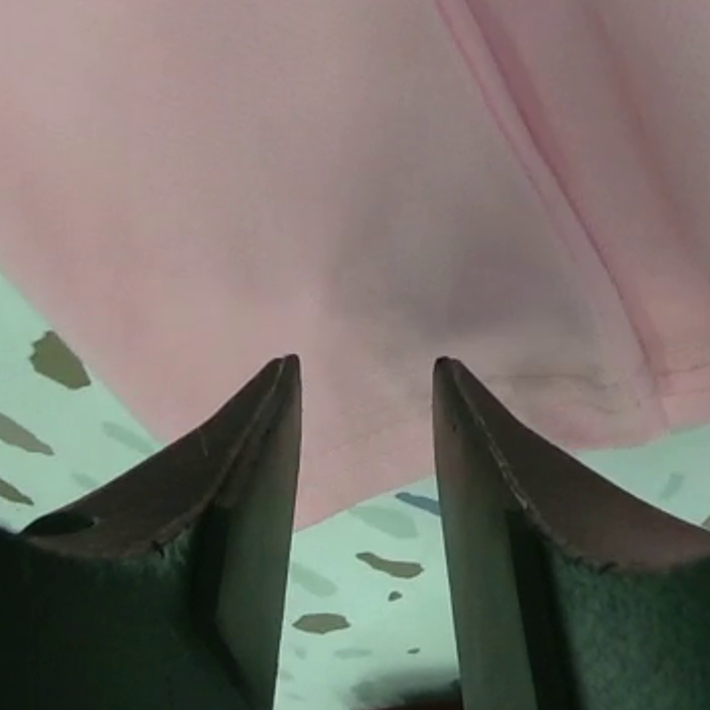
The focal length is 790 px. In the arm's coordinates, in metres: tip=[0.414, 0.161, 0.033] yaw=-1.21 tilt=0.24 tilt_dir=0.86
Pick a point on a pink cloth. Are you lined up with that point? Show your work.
Pink cloth: at (586, 91)
Spot straight below the gripper: (375, 315)
Offset right in the image ≈ 0.035 m
Offset up in the image ≈ 0.051 m
Image right, in the arm's axes = (cos(yaw), sin(yaw)) = (cos(-1.21), sin(-1.21)) = (0.353, -0.936)
Image up, in the arm's axes = (-sin(yaw), cos(yaw)) = (0.936, 0.353)
Move = offset right · image right + offset up · image up = 0.035 · (0.353, -0.936) + 0.051 · (0.936, 0.353) = (0.060, -0.015) m
New position = tip + move = (0.414, 0.161) + (0.060, -0.015) = (0.474, 0.146) m
Distance to move = √(0.060² + (-0.015)²) = 0.062 m
Lined up (within 0.02 m)? 0.062 ≥ 0.02, so no
